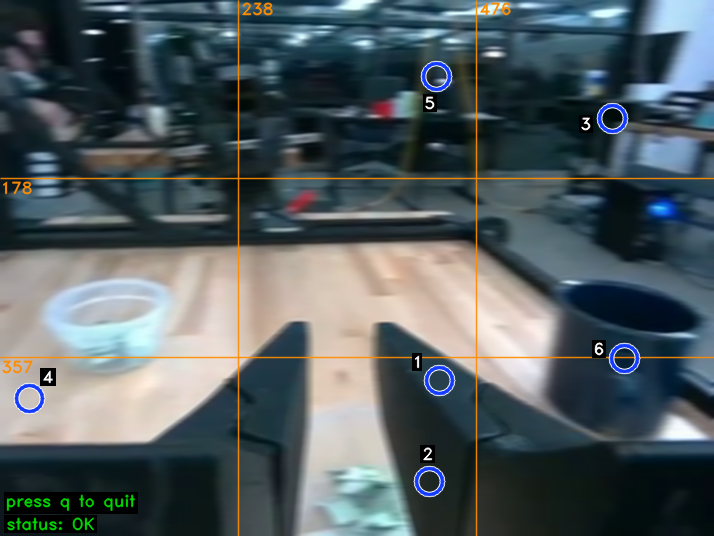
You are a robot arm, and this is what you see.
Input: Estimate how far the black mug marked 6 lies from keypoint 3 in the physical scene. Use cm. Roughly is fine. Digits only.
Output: 398
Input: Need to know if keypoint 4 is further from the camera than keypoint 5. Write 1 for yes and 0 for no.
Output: 0
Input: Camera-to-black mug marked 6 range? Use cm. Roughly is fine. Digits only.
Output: 35
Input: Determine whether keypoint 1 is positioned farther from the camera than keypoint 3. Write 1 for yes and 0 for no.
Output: 0
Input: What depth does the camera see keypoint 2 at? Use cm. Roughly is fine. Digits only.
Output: 8
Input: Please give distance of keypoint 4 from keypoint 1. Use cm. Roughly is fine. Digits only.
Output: 40
